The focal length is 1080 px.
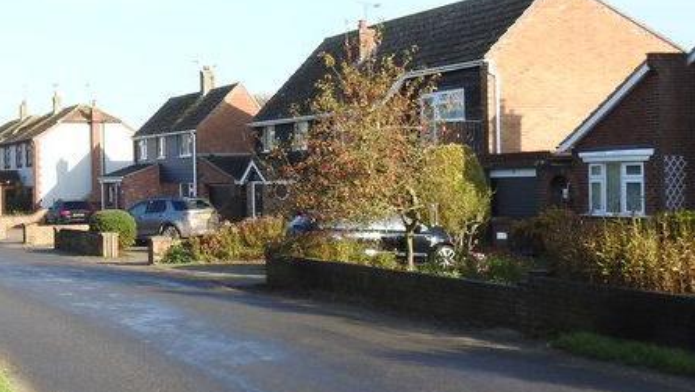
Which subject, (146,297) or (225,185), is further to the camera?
(225,185)

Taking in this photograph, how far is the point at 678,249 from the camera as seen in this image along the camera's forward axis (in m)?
14.0

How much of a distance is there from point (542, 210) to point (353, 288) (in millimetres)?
11962

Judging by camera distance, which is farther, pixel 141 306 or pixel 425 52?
pixel 425 52

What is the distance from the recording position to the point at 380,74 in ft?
67.8

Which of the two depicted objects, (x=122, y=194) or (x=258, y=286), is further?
(x=122, y=194)

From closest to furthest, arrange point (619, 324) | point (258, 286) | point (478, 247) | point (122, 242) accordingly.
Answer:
point (619, 324)
point (258, 286)
point (478, 247)
point (122, 242)

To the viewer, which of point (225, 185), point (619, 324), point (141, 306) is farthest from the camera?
point (225, 185)

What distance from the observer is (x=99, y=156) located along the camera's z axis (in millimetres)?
70714

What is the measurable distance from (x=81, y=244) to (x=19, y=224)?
59.9ft

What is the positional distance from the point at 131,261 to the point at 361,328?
17.7 metres

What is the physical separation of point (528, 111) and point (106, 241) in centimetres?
1450

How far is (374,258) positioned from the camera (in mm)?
21394

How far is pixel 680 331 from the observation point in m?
12.5

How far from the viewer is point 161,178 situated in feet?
196

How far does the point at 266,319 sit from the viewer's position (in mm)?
16873

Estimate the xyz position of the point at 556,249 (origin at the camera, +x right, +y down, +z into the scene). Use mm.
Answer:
(2942, 749, 15744)

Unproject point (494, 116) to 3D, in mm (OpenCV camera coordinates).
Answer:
(4640, -2543, 35117)

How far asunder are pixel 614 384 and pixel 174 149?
164 ft

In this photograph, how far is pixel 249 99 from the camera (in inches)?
2372

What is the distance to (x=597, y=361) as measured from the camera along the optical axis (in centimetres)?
1271

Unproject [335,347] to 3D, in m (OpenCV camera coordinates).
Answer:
(-0.17, 1.92, 13.82)

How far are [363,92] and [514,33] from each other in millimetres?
17291
